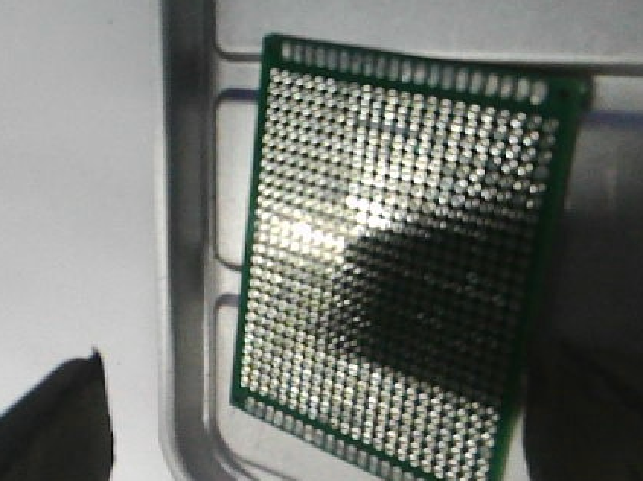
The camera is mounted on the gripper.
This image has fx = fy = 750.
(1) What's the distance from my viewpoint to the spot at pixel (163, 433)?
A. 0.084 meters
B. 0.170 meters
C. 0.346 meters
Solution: B. 0.170 meters
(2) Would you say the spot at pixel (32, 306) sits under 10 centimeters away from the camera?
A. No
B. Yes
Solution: A. No
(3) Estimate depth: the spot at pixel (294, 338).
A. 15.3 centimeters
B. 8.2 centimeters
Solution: A. 15.3 centimeters
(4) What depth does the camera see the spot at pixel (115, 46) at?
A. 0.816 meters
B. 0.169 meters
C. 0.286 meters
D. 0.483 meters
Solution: B. 0.169 meters
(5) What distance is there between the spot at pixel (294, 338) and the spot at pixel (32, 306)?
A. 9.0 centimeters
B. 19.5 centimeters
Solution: A. 9.0 centimeters
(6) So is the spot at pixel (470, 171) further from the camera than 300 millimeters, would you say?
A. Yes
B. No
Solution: B. No
